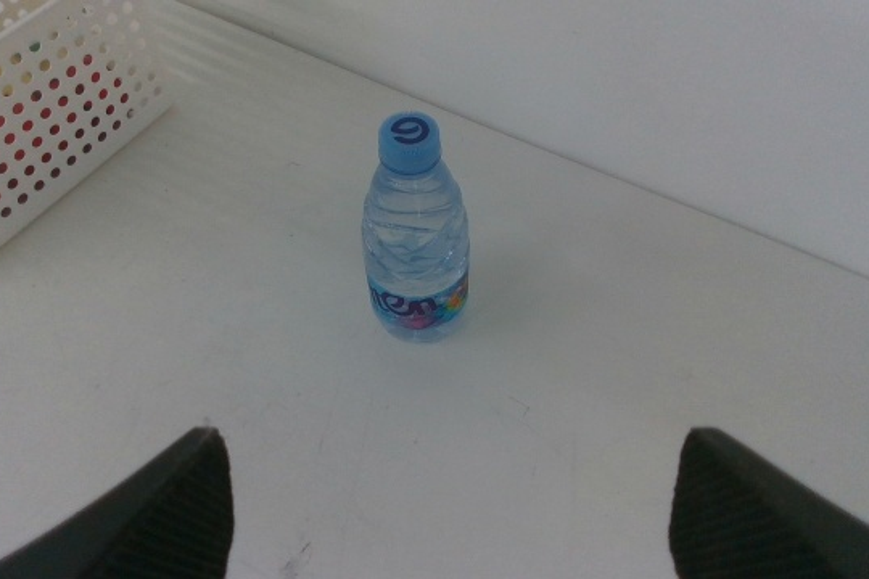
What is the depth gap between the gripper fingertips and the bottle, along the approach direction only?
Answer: Roughly 28 centimetres
